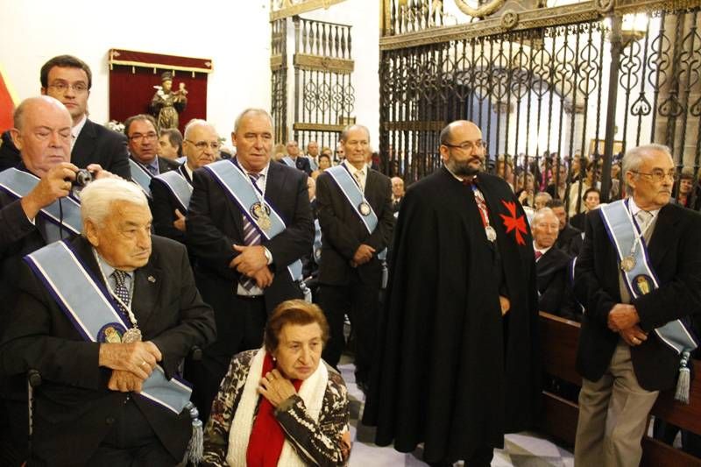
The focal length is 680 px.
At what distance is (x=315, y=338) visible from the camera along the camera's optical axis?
2.13 metres

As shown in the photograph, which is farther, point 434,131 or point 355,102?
point 355,102

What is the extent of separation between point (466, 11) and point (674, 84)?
1.95 m

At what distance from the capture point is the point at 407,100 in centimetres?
674

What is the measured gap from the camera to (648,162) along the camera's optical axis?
281 centimetres

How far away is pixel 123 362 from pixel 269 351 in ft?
1.46

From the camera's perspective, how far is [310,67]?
38.9ft

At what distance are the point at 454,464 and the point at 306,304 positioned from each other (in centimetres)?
172

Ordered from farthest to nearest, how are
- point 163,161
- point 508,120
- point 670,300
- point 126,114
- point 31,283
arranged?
point 126,114, point 508,120, point 163,161, point 670,300, point 31,283

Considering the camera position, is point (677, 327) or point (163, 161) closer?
point (677, 327)

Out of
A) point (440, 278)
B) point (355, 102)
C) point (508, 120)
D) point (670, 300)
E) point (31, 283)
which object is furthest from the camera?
point (355, 102)

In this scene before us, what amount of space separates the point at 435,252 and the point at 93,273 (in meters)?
1.63

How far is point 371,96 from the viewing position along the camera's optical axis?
42.4ft

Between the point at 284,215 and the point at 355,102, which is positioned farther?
the point at 355,102

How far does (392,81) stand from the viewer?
22.6 ft

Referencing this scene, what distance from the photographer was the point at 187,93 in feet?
36.9

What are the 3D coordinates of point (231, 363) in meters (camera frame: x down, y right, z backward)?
(0.42, -0.39, -2.23)

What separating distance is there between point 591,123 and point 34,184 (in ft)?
37.3

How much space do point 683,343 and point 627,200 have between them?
640 mm

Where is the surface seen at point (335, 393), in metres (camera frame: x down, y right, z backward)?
(0.51, -0.05, -2.17)

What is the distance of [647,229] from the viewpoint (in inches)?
114

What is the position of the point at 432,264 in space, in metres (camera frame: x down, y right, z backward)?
(0.15, 0.39, -3.24)

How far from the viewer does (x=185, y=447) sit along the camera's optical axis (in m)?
2.29
